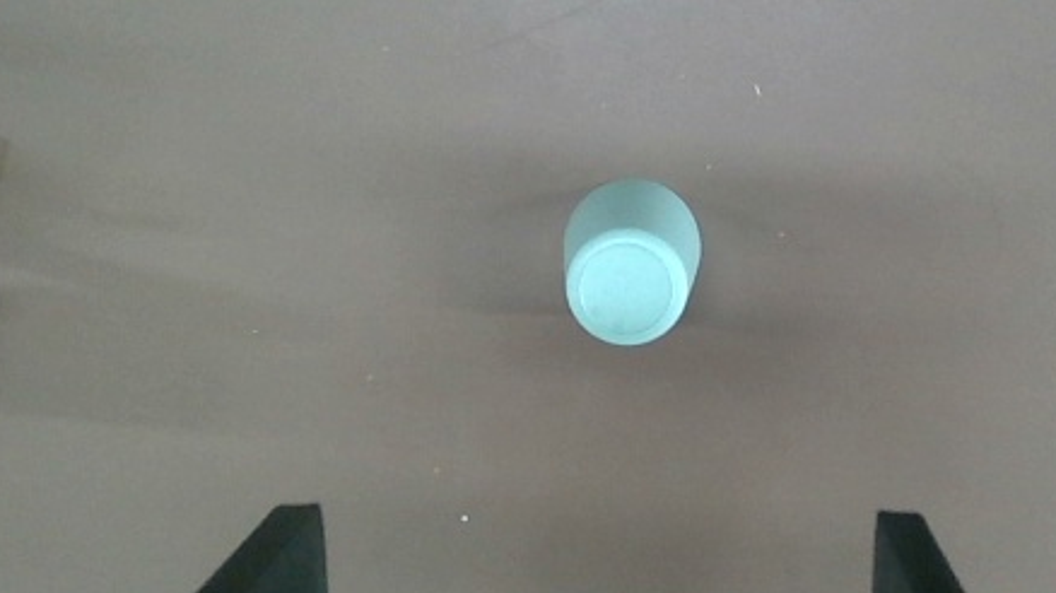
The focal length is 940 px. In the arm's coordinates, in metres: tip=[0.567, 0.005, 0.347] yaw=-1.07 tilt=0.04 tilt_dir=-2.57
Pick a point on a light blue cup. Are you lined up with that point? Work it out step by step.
Light blue cup: at (630, 239)
Where the gripper would land: (640, 238)
Gap right in the image: about -0.005 m
Gap up in the image: about -0.001 m
Image right, in the arm's axes = (cos(yaw), sin(yaw)) = (cos(-1.07), sin(-1.07)) = (0.480, -0.877)
Image up, in the arm's axes = (-sin(yaw), cos(yaw)) = (0.877, 0.480)
Move = gap right * image right + gap up * image up = -0.005 * (0.480, -0.877) + (-0.001) * (0.877, 0.480) = (-0.003, 0.004) m
Goal = tip + move = (0.567, 0.005) + (-0.003, 0.004) = (0.564, 0.009) m
Length of the move = sqrt((-0.003)^2 + 0.004^2) = 0.005 m
Lined up (within 0.02 m)? 0.005 < 0.02, so yes
